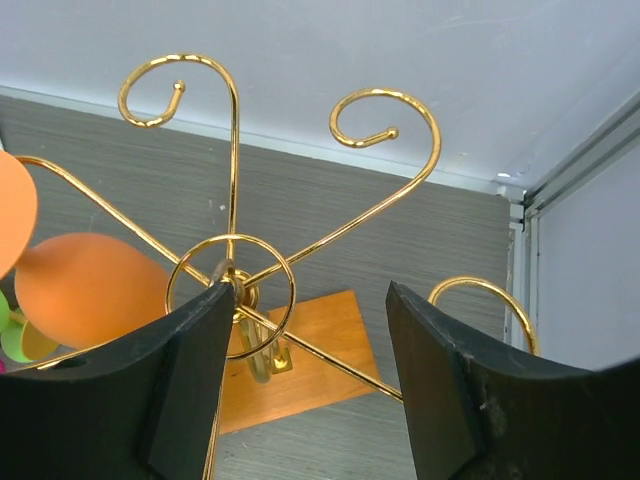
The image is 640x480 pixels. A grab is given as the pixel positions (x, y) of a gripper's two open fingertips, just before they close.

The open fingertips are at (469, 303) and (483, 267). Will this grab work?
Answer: Yes

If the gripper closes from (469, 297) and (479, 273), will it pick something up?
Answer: Yes

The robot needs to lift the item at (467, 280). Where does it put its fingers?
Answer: [[491, 316], [508, 280]]

